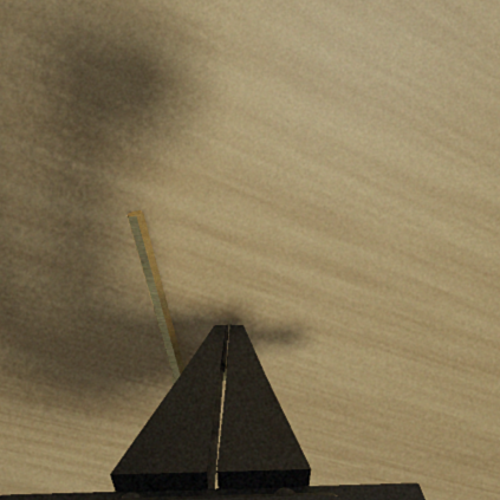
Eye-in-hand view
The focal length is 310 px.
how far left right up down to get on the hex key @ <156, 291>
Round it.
3 cm to the left / 2 cm up

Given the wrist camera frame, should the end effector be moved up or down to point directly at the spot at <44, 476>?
Down

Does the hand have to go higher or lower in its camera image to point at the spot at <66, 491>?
Down

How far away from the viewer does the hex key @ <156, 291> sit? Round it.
12 cm

